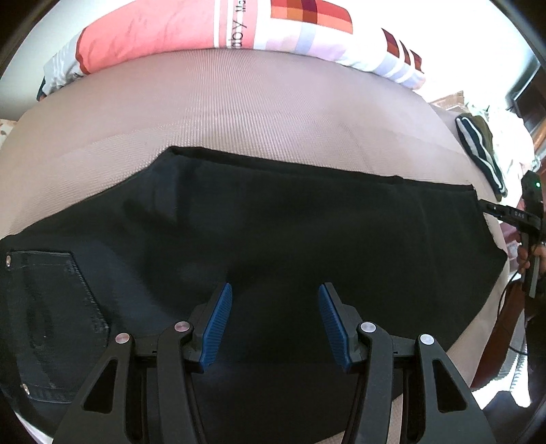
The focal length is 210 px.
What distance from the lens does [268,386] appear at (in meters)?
0.119

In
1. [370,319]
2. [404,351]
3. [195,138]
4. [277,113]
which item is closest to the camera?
[404,351]

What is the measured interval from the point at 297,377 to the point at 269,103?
28.8 centimetres

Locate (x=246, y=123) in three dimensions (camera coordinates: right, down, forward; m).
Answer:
(-0.029, -0.118, 0.206)

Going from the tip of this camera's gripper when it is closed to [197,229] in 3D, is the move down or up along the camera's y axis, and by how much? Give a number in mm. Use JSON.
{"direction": "up", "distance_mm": 37}

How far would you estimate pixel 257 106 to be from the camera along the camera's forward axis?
8.76 inches

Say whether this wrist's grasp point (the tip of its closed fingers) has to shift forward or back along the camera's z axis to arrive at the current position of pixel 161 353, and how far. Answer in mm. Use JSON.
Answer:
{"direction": "back", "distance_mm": 73}

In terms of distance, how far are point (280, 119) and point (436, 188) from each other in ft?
0.844

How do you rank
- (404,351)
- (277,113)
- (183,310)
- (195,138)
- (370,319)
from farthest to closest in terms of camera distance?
(277,113)
(195,138)
(370,319)
(183,310)
(404,351)

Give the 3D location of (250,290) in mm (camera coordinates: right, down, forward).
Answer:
(-16, 41, 142)

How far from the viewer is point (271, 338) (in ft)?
0.435

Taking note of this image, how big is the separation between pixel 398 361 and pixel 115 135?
0.972 feet

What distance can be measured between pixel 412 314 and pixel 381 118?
0.307 meters

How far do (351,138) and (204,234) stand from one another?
214 millimetres

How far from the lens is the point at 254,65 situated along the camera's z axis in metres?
0.270

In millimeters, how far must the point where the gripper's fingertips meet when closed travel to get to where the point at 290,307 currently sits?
26

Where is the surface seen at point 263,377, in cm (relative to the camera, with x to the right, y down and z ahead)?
(-0.7, 10.1, 12.1)

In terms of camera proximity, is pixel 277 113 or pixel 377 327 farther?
pixel 277 113

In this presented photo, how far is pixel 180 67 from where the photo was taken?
0.776ft

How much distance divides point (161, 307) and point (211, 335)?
0.070 meters

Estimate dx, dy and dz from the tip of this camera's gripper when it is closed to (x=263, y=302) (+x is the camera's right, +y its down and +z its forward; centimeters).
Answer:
(-0.6, 1.4, 1.0)

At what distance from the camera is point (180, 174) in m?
0.161

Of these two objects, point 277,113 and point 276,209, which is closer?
point 276,209

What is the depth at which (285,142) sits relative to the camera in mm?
206

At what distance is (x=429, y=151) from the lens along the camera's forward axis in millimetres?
296

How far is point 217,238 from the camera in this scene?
15.0cm

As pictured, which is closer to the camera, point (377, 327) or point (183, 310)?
point (377, 327)
